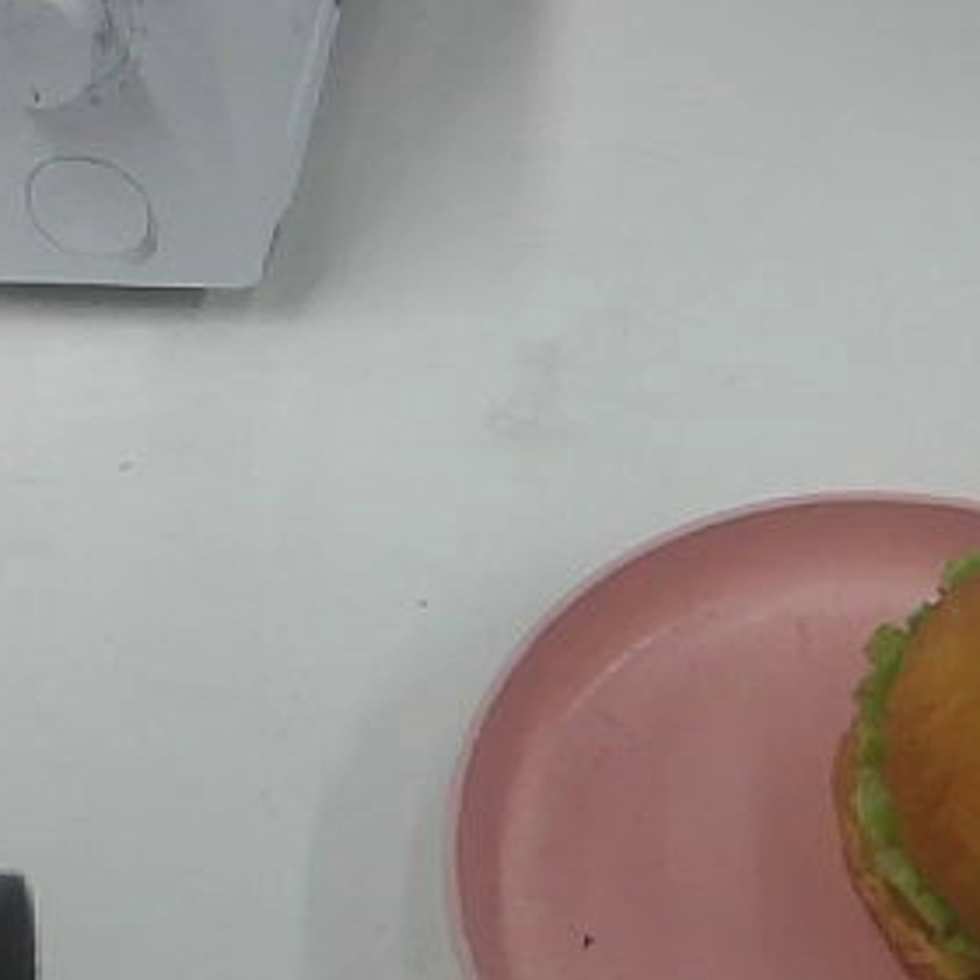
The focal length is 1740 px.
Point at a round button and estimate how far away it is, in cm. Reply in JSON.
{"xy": [89, 204], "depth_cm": 50.7}
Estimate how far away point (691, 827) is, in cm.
41.5
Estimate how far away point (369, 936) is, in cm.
40.3
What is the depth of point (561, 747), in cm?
42.7
